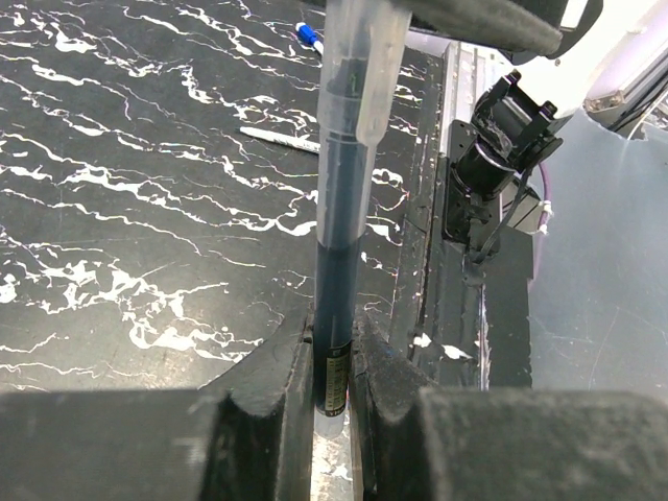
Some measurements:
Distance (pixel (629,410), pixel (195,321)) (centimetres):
37.8
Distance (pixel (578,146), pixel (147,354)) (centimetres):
64.5
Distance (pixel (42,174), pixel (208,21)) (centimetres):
30.5
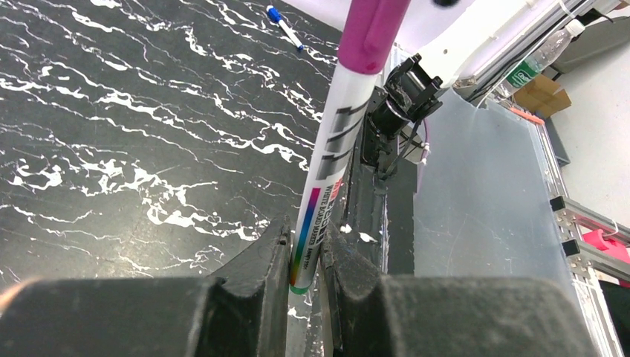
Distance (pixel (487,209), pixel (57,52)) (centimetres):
73.4
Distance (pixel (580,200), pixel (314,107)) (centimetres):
239.4
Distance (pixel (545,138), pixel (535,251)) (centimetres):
41.3
